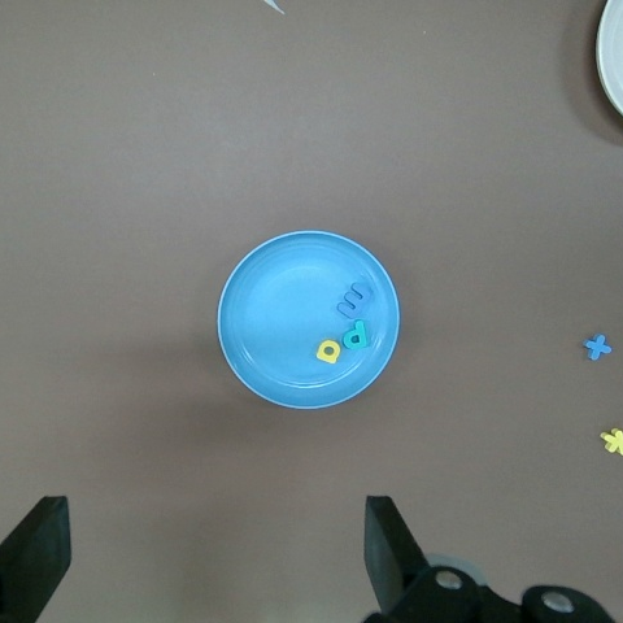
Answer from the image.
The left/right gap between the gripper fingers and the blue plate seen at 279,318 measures 4.2 centimeters to the right.
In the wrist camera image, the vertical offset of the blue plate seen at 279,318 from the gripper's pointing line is 2.6 centimeters up.
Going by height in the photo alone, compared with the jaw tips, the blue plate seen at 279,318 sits higher.
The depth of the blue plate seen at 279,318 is 56.3 centimeters.
